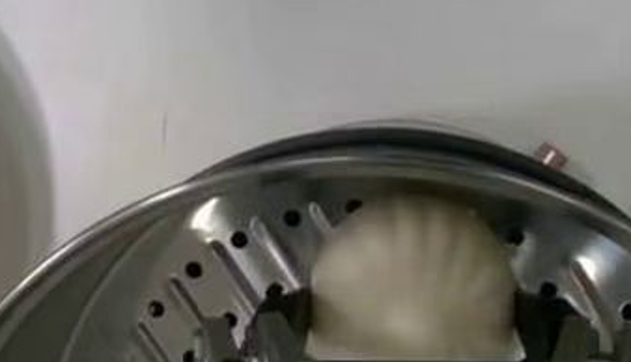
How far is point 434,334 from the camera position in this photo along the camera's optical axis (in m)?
0.215

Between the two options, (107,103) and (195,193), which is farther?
(107,103)

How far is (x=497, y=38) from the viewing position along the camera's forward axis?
0.356 m

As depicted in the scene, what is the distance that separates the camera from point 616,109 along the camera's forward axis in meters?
0.351

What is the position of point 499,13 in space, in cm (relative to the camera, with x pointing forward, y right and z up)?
(35.3, 11.0, 10.0)

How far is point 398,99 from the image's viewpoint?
1.218 feet

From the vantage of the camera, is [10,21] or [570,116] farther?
[10,21]

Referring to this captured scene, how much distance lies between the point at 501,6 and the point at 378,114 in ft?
0.324

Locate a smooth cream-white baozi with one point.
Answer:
(409, 277)

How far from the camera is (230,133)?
39.1 cm

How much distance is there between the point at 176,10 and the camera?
383 millimetres

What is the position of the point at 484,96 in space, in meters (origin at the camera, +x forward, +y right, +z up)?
(0.362, 0.103, 0.052)

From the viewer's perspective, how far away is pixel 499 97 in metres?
0.361

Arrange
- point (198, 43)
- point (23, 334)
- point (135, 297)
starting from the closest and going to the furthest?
point (23, 334) < point (135, 297) < point (198, 43)

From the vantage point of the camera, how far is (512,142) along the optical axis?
0.364 metres

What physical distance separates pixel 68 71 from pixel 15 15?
0.153 feet

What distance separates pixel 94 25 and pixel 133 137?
73mm

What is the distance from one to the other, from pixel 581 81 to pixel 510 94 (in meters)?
0.043
